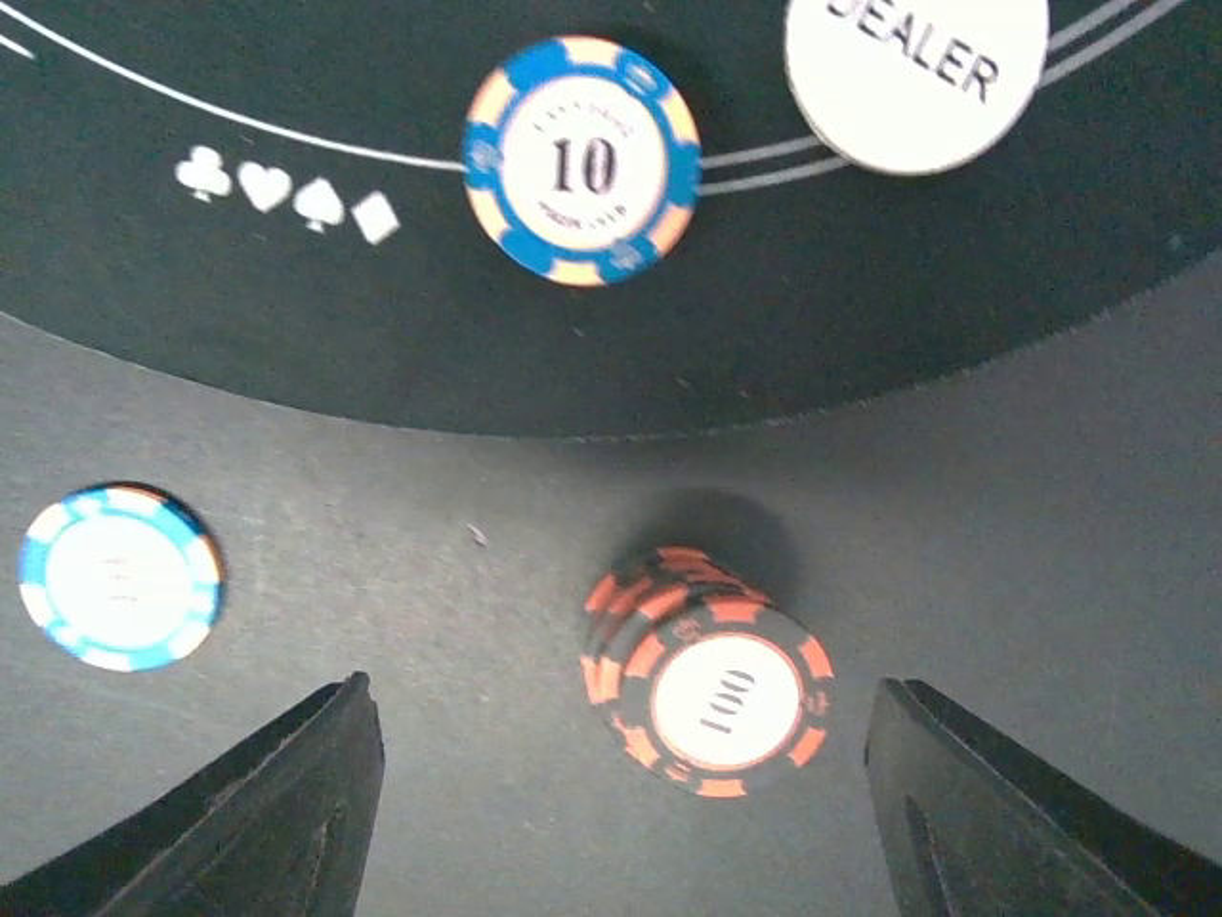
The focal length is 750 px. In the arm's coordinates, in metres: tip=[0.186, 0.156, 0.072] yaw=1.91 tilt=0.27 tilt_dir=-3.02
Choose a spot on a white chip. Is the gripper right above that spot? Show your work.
White chip: pixel (909, 86)
Spot straight below the gripper: (606, 577)
Offset right in the picture ≈ 0.056 m
Offset up in the picture ≈ 0.092 m
Picture right, in the arm's axes = (cos(yaw), sin(yaw)) = (cos(1.91), sin(1.91)) = (-0.333, 0.943)
Picture up, in the arm's axes = (-sin(yaw), cos(yaw)) = (-0.943, -0.333)
Move = offset right · picture right + offset up · picture up = 0.056 · (-0.333, 0.943) + 0.092 · (-0.943, -0.333) = (-0.105, 0.022) m
New position = tip + move = (0.186, 0.156) + (-0.105, 0.022) = (0.081, 0.178) m
Distance to move = √((-0.105)² + 0.022²) = 0.107 m
Lined up (within 0.02 m)? 0.107 ≥ 0.02, so no
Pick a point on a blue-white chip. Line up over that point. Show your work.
Blue-white chip: pixel (121, 577)
Spot straight below the gripper: (606, 577)
Offset right in the picture ≈ -0.100 m
Offset up in the picture ≈ -0.001 m
Picture right, in the arm's axes = (cos(yaw), sin(yaw)) = (cos(1.91), sin(1.91)) = (-0.333, 0.943)
Picture up, in the arm's axes = (-sin(yaw), cos(yaw)) = (-0.943, -0.333)
Move = offset right · picture right + offset up · picture up = -0.100 · (-0.333, 0.943) + (-0.001) · (-0.943, -0.333) = (0.034, -0.094) m
New position = tip + move = (0.186, 0.156) + (0.034, -0.094) = (0.220, 0.062) m
Distance to move = √(0.034² + (-0.094)²) = 0.100 m
Lined up to begin with (within 0.02 m)? 0.100 ≥ 0.02, so no
